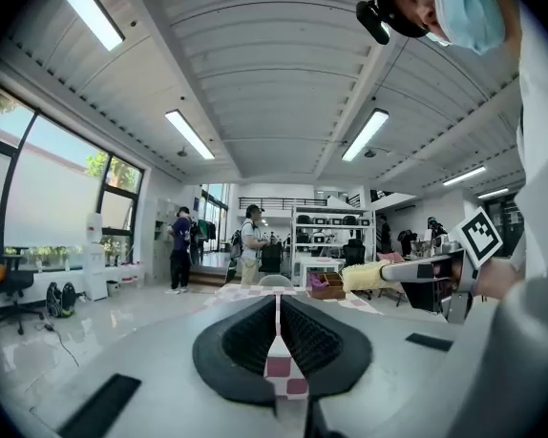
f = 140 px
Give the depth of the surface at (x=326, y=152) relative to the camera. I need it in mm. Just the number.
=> 2579
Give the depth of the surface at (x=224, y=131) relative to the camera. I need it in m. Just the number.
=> 2.276
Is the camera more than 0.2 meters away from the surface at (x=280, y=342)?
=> Yep.
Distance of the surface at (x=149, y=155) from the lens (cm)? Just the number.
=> 253.2
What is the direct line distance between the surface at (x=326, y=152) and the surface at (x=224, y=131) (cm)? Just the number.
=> 192.9
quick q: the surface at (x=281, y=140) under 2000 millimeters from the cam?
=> Nope.
